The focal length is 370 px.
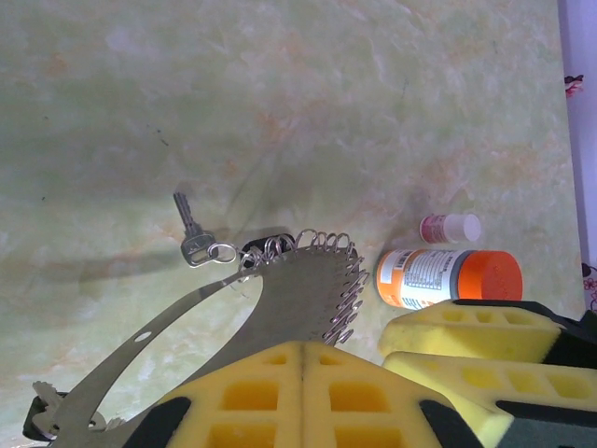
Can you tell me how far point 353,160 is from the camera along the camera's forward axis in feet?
1.094

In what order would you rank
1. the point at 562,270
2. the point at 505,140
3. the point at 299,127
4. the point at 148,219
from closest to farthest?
1. the point at 148,219
2. the point at 299,127
3. the point at 505,140
4. the point at 562,270

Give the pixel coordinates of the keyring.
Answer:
(280, 308)

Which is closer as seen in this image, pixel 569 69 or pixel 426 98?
pixel 426 98

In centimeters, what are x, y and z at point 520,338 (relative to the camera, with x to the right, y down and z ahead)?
(8.1, 4.2, 13.3)

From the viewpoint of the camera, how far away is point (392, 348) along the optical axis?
0.468 feet

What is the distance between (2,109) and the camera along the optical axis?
0.203m

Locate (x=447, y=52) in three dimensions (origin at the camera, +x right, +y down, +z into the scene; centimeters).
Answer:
(17.0, -19.5, 41.5)

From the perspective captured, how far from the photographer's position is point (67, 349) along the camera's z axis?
0.699 ft

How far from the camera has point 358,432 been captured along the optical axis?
58mm

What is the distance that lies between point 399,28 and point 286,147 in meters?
0.196

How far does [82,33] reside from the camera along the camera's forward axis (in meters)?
0.226

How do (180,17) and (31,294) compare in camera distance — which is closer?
(31,294)

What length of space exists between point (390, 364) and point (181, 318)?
0.170 m

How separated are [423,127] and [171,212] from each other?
275 mm

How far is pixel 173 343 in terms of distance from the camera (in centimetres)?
24.4

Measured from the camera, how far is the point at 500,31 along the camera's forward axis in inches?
18.72

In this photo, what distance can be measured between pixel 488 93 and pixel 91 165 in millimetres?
448
